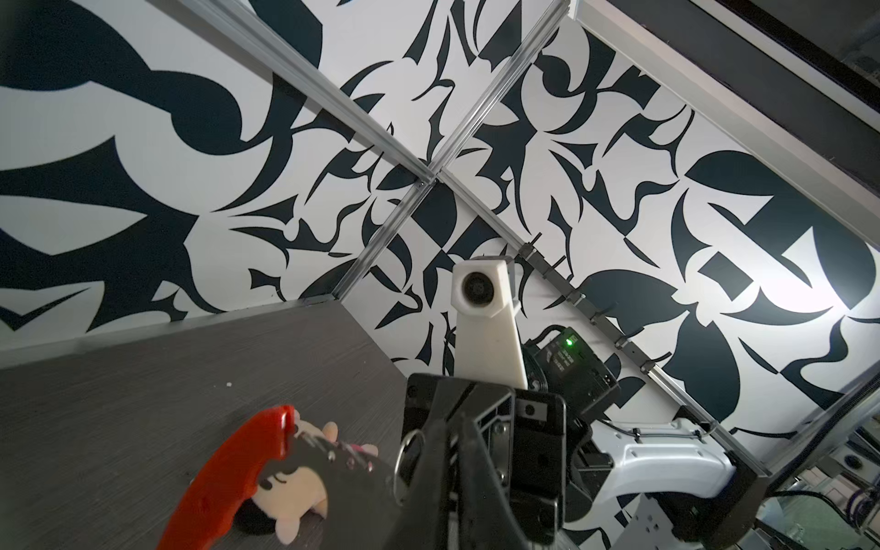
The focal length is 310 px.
- Would the gripper have to move left or right to meet the plush doll? Format: JSON
- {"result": "left"}
- how far ahead of the gripper tips is the plush doll along its axis
(in inches) Format: JSON
- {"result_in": 5.5}
